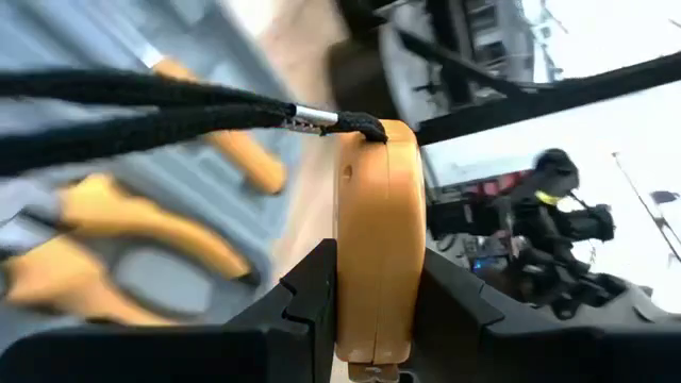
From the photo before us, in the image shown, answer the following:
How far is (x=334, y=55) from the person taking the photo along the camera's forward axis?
426mm

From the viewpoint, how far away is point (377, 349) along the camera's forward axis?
86 millimetres

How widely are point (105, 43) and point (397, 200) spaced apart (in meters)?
0.144

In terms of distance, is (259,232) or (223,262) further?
(259,232)

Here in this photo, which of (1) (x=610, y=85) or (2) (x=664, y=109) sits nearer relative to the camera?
(1) (x=610, y=85)

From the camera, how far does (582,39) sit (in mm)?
3644

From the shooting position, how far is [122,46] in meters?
0.149

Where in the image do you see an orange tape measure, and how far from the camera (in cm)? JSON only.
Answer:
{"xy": [375, 239], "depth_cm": 7.8}

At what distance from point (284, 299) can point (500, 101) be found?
0.570 m

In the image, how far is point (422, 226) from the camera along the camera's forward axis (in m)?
0.080

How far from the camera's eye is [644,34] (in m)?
3.274

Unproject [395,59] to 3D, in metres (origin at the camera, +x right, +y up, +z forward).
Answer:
(0.068, 0.179, 0.453)

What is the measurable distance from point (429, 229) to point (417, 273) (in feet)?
2.360

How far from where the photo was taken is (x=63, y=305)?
0.117m

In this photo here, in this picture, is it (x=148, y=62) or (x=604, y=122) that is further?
(x=604, y=122)

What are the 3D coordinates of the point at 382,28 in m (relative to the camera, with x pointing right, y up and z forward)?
(0.048, 0.206, 0.424)

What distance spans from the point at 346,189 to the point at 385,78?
0.343m

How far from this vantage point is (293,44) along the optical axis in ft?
1.171
